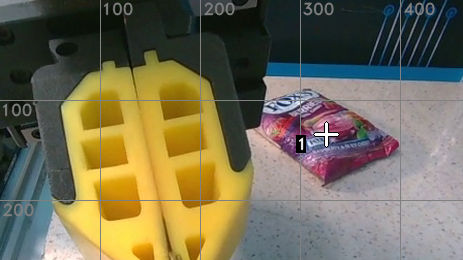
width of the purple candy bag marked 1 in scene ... 14.5 centimeters.
